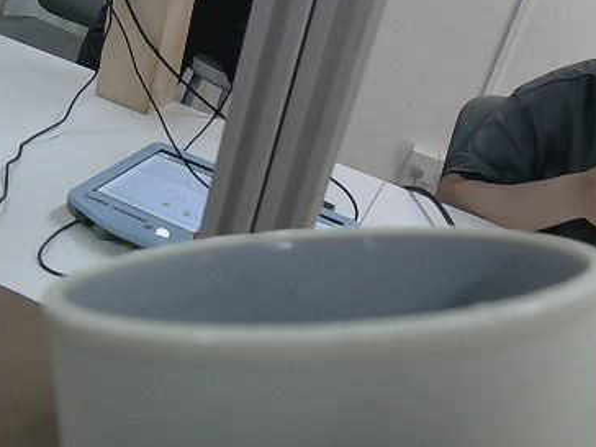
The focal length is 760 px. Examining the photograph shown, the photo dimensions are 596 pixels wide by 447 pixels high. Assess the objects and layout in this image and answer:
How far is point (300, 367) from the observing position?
98mm

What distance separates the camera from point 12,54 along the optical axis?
1223mm

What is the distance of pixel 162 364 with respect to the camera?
3.94 inches

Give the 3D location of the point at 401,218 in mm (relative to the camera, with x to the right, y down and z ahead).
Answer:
(146, -7, 1071)

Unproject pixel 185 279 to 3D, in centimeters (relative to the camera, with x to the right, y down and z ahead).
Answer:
(-2.4, 1.2, 16.5)

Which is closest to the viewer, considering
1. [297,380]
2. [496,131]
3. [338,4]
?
[297,380]

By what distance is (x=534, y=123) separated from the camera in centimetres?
116.6

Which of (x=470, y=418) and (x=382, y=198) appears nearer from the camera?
(x=470, y=418)

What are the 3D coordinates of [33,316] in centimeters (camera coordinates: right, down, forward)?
(-18.5, 6.5, 52.8)

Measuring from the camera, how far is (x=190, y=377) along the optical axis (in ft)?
0.33

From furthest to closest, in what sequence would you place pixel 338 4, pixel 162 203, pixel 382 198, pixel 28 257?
1. pixel 382 198
2. pixel 162 203
3. pixel 28 257
4. pixel 338 4

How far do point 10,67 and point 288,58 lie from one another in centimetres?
92.2

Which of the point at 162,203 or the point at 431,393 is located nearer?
the point at 431,393

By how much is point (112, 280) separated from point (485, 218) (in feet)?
3.42

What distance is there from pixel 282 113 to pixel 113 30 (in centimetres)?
79.3

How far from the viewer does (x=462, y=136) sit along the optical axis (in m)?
1.28

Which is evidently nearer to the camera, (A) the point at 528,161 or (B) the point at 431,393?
(B) the point at 431,393

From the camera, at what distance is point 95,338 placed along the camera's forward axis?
4.11 inches

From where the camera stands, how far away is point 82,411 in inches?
4.31

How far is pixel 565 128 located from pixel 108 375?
44.91 inches

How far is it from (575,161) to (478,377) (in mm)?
1126

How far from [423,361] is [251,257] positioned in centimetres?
7.7

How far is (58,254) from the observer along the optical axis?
0.78 m
